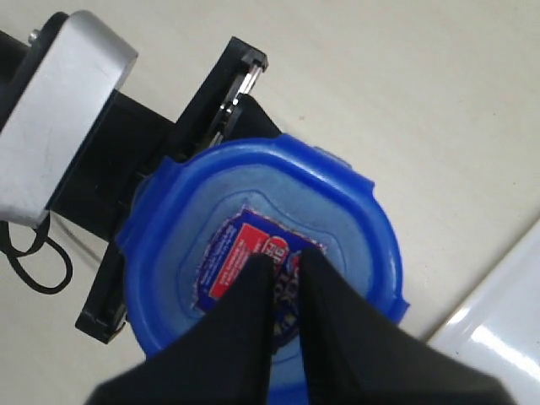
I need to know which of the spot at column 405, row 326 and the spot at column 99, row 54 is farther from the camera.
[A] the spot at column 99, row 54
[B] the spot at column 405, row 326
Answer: B
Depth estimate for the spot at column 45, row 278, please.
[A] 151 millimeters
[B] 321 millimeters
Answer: B
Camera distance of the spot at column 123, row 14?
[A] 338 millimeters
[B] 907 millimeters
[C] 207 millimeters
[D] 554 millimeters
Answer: A
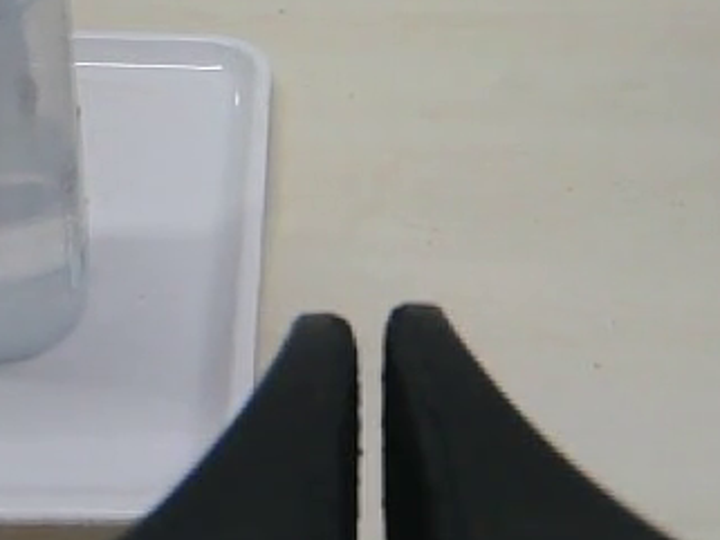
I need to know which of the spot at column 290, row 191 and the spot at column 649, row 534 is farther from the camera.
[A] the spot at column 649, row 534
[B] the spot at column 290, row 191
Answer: B
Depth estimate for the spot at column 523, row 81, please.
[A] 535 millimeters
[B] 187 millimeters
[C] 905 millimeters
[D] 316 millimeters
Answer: A
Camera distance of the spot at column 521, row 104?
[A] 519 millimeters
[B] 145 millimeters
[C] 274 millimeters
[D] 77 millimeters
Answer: A
